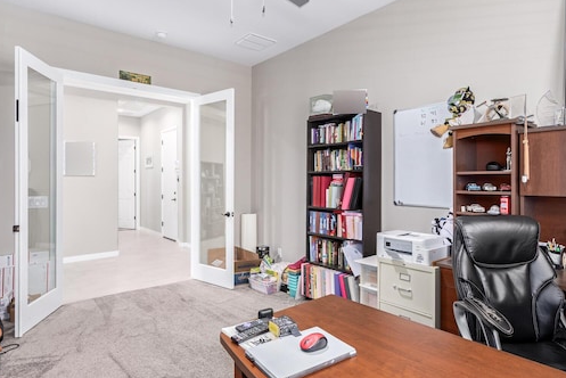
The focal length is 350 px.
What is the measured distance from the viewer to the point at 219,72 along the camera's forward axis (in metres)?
4.88

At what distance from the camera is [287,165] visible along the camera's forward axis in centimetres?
457

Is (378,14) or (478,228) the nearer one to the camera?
(478,228)

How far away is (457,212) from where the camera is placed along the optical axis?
2.54 m

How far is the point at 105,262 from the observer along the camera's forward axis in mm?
5588

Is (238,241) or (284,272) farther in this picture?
(238,241)

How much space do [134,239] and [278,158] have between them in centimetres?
455

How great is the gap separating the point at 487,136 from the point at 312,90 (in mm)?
2189

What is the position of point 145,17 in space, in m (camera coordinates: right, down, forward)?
(-1.43, -1.79, 3.69)

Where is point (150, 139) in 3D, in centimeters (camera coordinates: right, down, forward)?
(-303, -114, 811)

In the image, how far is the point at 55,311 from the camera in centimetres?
345

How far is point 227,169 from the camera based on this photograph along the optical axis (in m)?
4.30

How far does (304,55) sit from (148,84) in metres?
1.93

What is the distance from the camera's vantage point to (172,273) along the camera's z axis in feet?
15.9

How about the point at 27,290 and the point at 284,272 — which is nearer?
the point at 27,290

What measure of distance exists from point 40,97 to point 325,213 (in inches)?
117

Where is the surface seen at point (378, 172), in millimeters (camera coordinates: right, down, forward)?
(947, -162, 3379)

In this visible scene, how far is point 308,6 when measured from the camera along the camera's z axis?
3.43 m

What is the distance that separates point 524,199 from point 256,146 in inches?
140

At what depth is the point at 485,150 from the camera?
8.51 ft

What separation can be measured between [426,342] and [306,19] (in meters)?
3.45

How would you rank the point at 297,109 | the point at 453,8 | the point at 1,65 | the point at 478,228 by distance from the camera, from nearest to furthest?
the point at 478,228, the point at 453,8, the point at 1,65, the point at 297,109

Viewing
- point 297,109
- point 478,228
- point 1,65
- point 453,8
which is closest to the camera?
point 478,228
